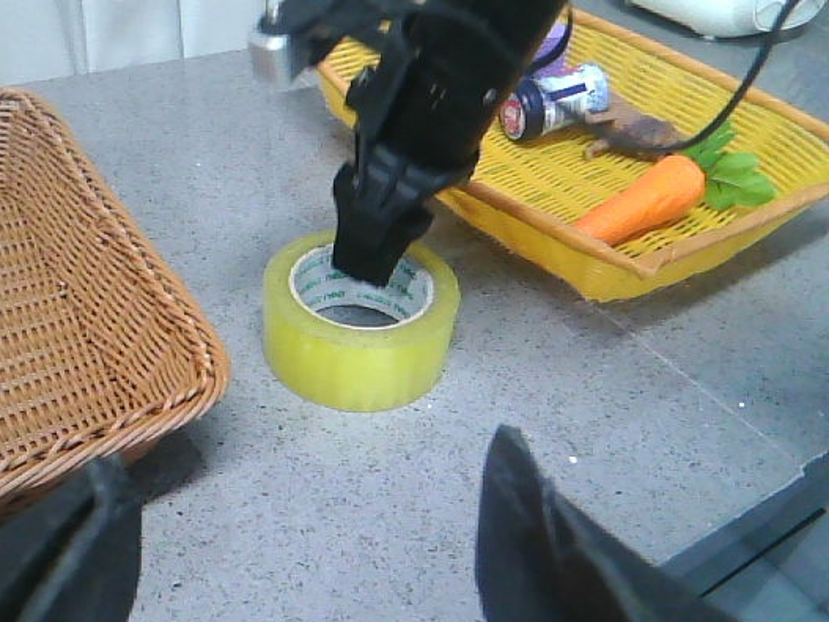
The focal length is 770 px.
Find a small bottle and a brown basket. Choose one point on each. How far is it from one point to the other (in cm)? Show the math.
Small bottle: at (548, 103), depth: about 62.8 cm
Brown basket: at (13, 339), depth: about 43.4 cm
Gap in the image plane: about 40.3 cm
Depth gap = 62.8 - 43.4 = 19.4 cm
Straight-line distance = sqrt(gap in the image plane^2 + depth gap^2) = sqrt(40.3^2 + 19.4^2) = 44.7 cm
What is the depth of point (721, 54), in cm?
86.0
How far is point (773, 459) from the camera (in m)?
0.418
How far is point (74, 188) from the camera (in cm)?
46.5
